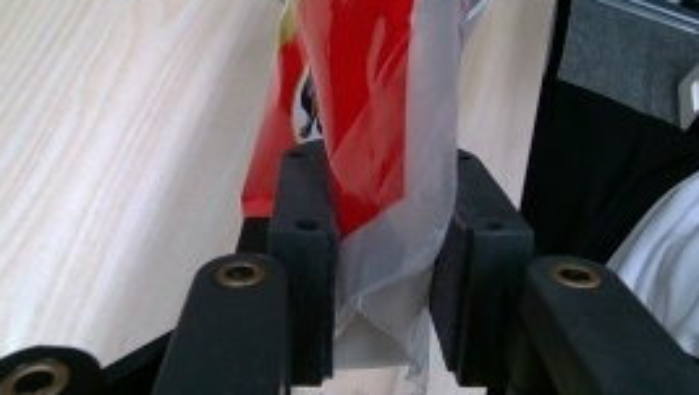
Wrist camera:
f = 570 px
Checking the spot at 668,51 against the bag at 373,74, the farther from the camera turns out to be the spot at 668,51.
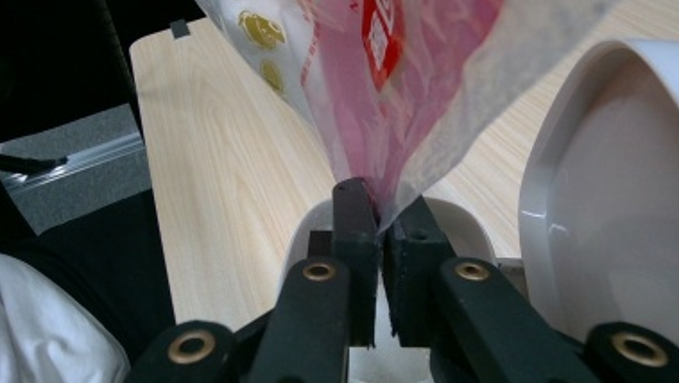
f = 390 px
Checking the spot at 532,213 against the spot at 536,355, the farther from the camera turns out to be the spot at 532,213.
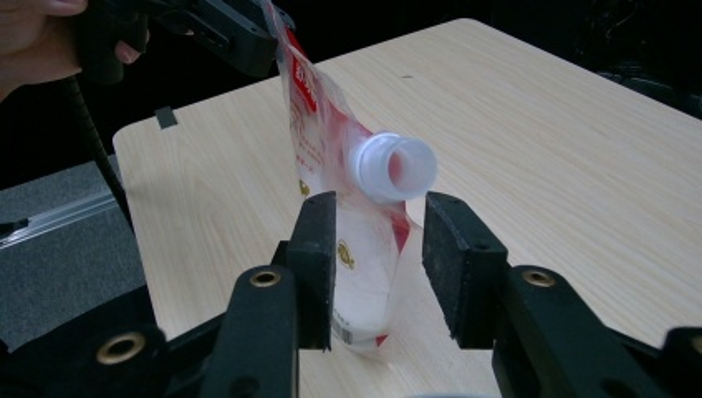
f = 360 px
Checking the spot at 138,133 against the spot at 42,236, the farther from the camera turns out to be the spot at 42,236.
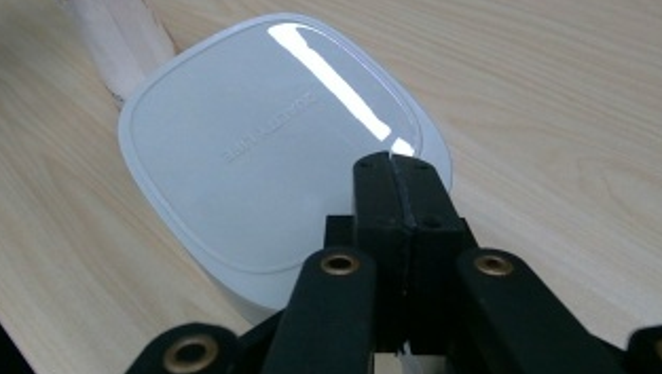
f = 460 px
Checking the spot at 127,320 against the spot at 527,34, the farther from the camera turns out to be the spot at 527,34.
